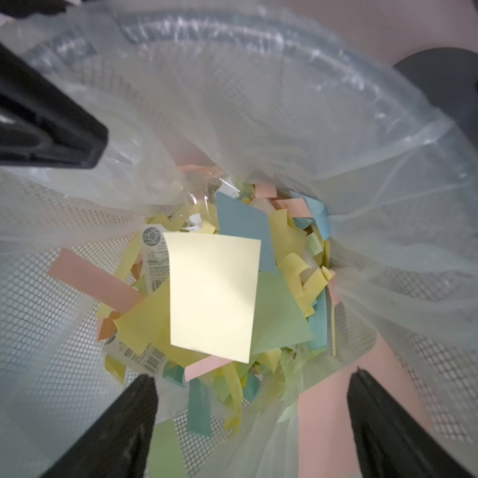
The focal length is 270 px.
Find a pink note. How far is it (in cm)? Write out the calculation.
Position in the image: (71, 269)
Edges: (55, 260), (133, 306)
Size in the image = √((133 − 55)² + (306 − 260)²) = 91 px
Actual size ≈ 5.6 cm
Distance = focal length × actual size ÷ size in the image = 270 × 5.6 ÷ 91 = 16.6 cm
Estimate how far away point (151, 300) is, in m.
0.193
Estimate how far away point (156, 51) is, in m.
0.099
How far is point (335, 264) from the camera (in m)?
0.219
